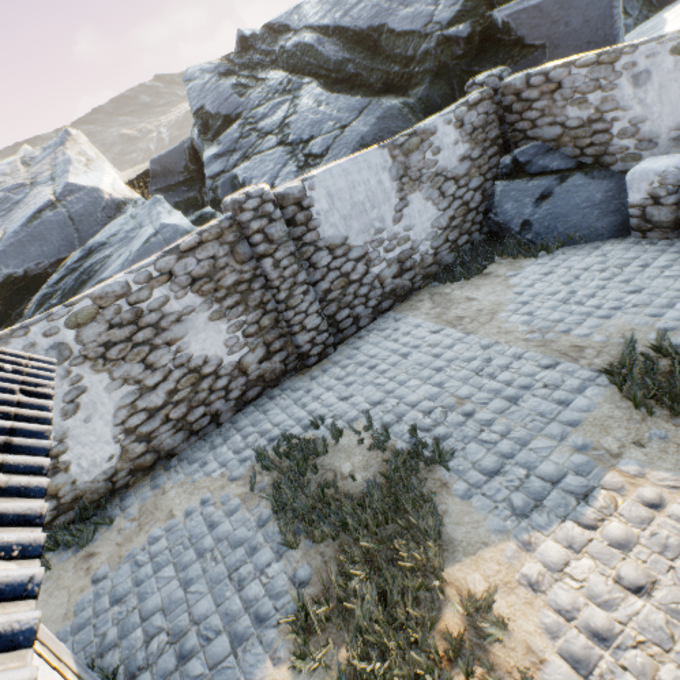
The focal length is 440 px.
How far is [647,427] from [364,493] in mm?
2951

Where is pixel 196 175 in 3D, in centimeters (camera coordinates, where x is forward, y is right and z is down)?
(1657, -573, -660)

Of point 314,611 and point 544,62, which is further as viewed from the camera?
point 544,62

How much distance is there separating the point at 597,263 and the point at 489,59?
6459 mm

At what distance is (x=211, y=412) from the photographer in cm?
723

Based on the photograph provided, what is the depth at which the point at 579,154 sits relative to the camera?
8531 millimetres

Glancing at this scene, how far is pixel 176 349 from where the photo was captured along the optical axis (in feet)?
21.8

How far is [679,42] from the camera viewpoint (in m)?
6.67

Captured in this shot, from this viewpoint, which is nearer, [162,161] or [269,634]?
[269,634]

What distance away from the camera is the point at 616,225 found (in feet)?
26.8

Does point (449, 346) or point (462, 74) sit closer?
point (449, 346)

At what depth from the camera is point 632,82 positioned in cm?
732

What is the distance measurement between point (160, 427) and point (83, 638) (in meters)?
2.77

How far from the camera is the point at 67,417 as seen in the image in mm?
6023

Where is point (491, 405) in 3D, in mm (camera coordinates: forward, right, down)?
(5696, 1861, 793)

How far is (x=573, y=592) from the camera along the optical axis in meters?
3.72

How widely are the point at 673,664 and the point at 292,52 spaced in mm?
15993

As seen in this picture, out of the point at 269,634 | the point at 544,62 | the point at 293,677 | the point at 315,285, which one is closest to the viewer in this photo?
the point at 293,677

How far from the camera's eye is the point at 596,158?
838cm

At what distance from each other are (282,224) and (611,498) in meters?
5.44

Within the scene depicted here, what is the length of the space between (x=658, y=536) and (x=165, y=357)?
607 cm

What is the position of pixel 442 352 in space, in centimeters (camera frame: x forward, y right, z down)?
(700, 156, 17)

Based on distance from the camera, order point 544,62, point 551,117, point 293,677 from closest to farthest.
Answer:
1. point 293,677
2. point 551,117
3. point 544,62
